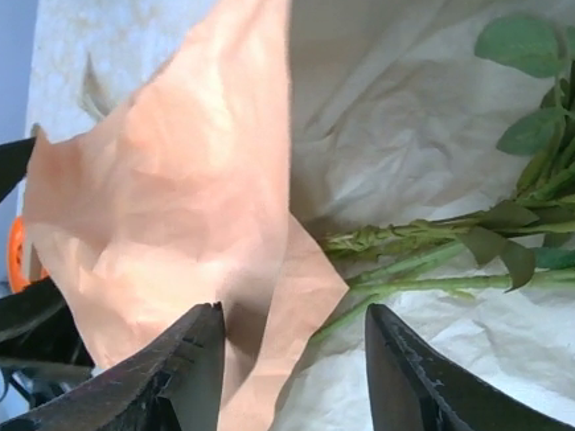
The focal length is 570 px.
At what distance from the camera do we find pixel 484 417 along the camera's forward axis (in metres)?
0.075

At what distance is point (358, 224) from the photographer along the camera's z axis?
306mm

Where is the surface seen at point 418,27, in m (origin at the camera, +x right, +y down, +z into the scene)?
(0.059, -0.085, 0.259)

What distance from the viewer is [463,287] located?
0.800 feet

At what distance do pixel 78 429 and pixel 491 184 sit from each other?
217mm

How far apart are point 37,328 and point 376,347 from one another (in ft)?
0.594

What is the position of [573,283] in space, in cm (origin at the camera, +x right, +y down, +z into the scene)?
(10.3, 2.4, 20.1)

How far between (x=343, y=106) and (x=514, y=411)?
0.236 meters

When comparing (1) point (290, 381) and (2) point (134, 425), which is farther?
(1) point (290, 381)

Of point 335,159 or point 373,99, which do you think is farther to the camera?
point 335,159

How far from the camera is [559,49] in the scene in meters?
0.220

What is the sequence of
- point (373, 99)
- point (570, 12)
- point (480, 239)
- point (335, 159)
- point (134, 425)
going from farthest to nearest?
point (335, 159), point (373, 99), point (570, 12), point (480, 239), point (134, 425)

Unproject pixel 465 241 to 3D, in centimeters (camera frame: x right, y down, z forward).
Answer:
(6.7, 1.0, 21.1)

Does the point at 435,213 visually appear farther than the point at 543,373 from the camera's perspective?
Yes

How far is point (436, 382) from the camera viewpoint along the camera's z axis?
90 mm

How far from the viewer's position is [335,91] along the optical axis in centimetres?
28.8

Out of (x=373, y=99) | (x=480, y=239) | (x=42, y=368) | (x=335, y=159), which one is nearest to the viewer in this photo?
(x=480, y=239)

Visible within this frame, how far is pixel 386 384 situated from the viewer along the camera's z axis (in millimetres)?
119

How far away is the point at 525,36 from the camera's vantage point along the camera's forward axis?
0.223 metres

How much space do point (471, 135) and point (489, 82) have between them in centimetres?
2.4

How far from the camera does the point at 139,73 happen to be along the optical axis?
493 mm

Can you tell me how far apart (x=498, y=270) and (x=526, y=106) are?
70mm

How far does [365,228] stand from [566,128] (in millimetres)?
105
